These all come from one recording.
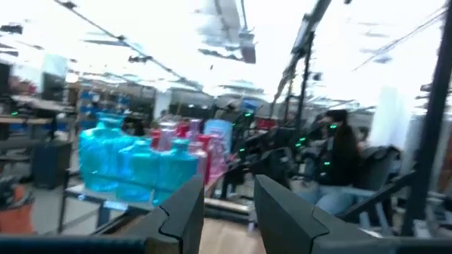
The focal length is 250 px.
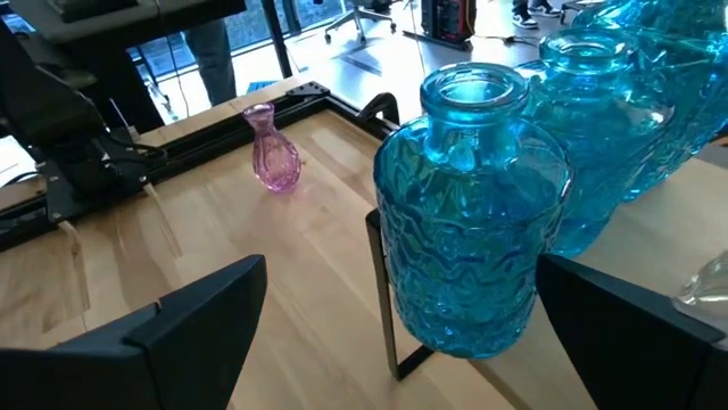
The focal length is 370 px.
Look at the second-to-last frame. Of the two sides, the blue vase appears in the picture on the left.
